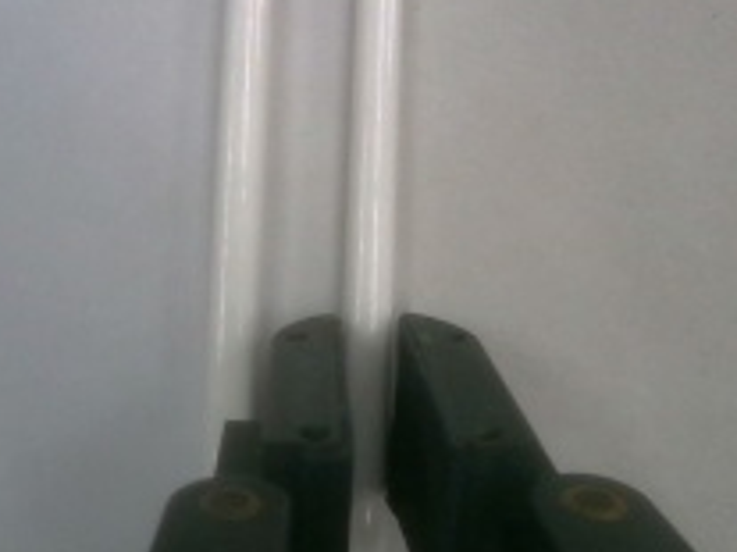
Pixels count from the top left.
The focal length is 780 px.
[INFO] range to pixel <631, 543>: 6.4 cm
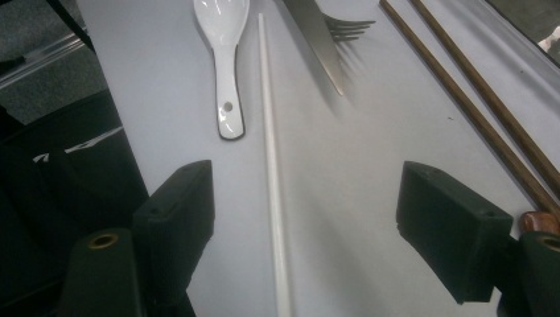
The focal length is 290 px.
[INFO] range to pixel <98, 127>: 33.9 cm
